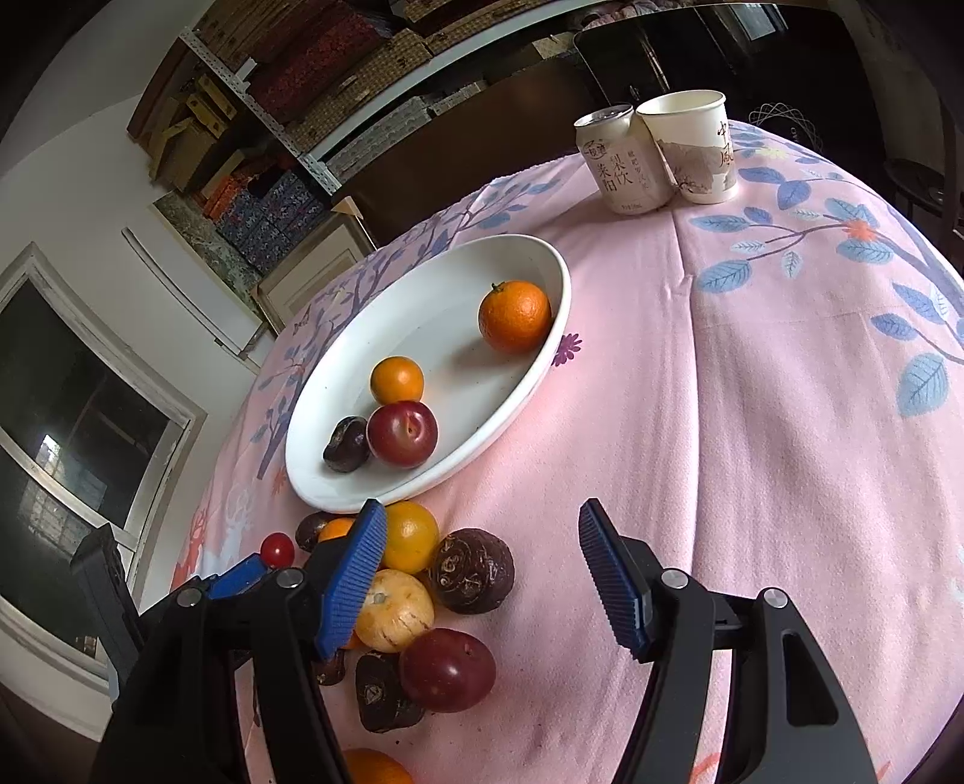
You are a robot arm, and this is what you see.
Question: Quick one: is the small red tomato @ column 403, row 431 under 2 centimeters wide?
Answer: no

